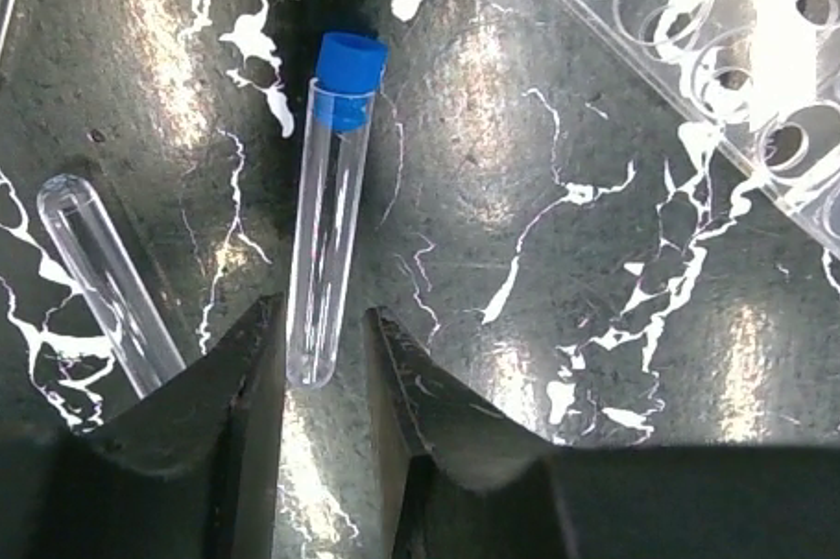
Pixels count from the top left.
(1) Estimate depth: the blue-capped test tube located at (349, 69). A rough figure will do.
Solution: about 135 millimetres
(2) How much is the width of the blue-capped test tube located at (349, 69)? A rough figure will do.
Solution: about 13 millimetres
